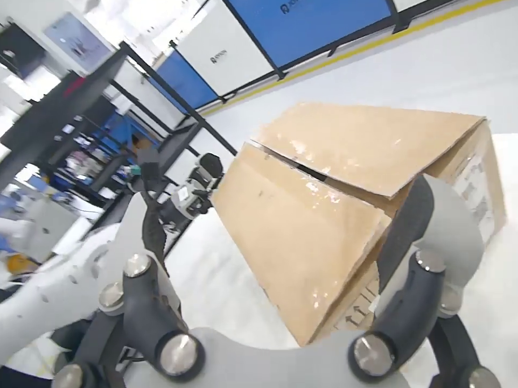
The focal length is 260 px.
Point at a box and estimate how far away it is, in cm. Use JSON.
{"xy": [309, 198], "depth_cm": 28.7}
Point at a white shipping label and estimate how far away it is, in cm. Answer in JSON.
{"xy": [471, 183], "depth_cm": 24.0}
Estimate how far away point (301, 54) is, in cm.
282.8
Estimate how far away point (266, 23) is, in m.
2.695
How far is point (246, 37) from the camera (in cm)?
289.6
